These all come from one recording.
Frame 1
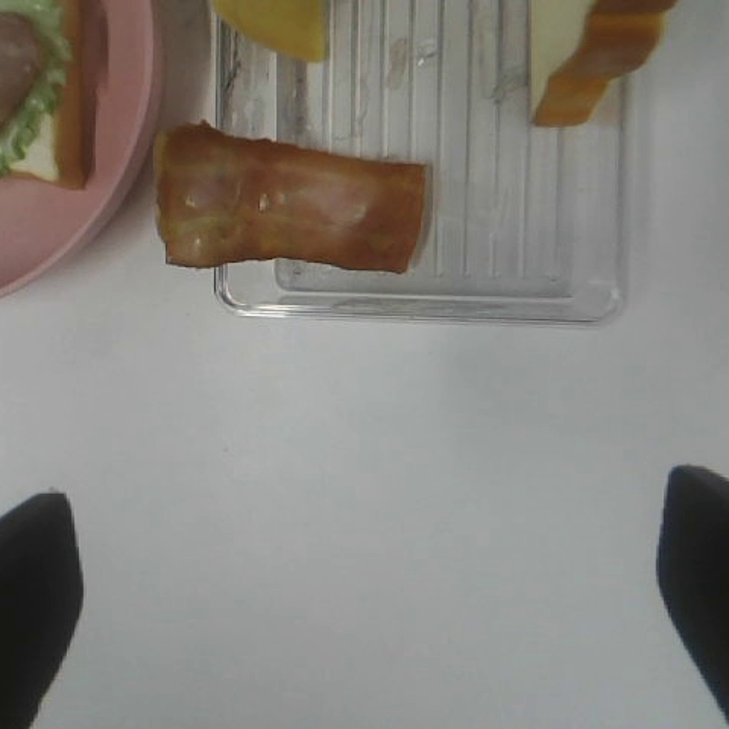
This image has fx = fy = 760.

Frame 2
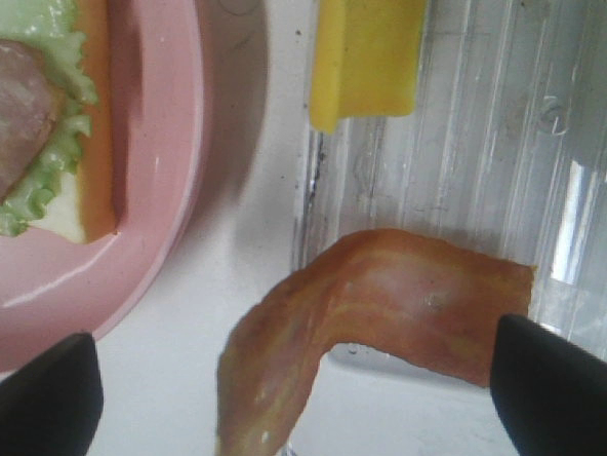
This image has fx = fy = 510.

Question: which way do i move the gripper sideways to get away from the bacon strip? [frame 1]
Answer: right

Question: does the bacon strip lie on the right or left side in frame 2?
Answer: right

